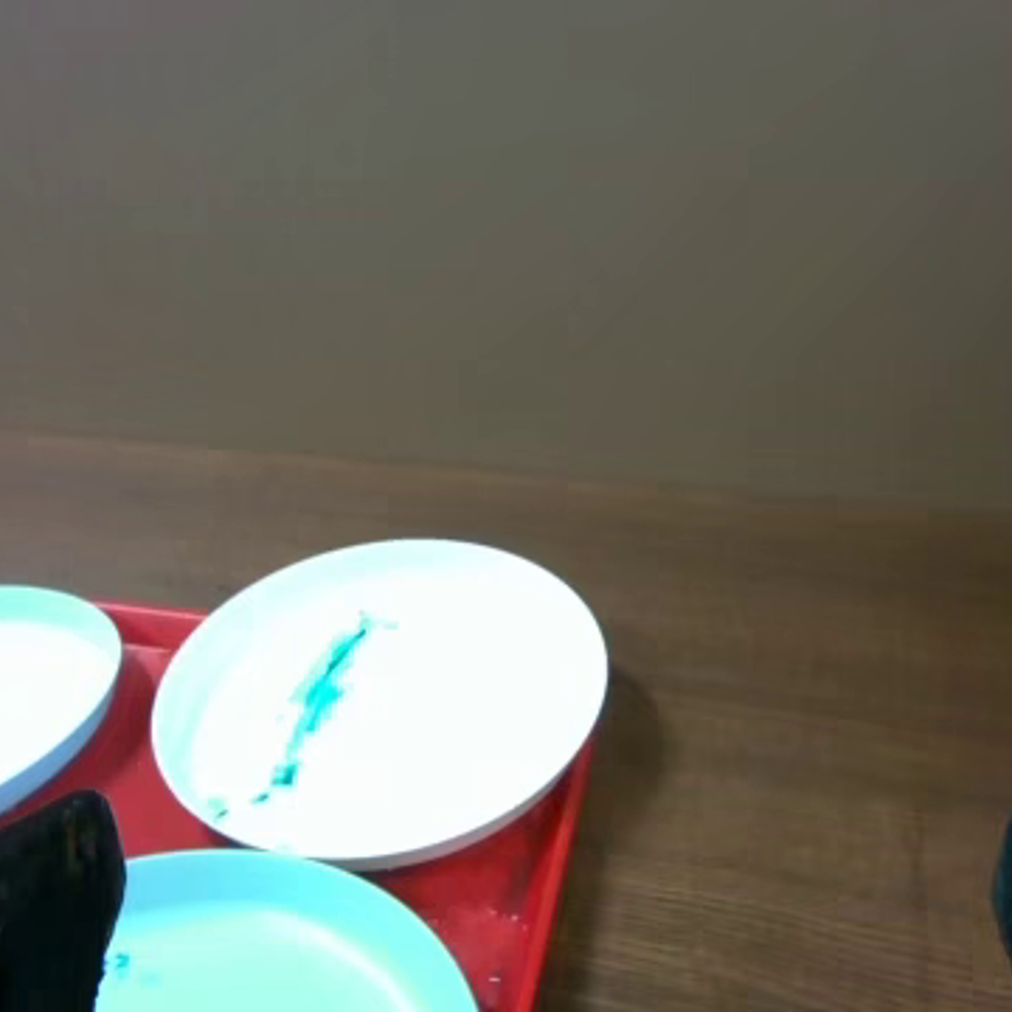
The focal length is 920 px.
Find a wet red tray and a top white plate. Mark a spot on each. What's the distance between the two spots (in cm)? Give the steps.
Wet red tray: pixel (484, 895), depth ≈ 30.9 cm
Top white plate: pixel (383, 692), depth ≈ 39.2 cm
Gap in the image plane ≈ 7.2 cm
Depth gap = 39.2 − 30.9 = 8.3 cm
Distance = √(gap in the image plane² + depth gap²) = √(7.2² + 8.3²) = 11.0 cm
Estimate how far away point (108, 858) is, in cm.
9.2
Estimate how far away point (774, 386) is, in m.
0.591
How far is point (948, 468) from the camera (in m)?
0.593
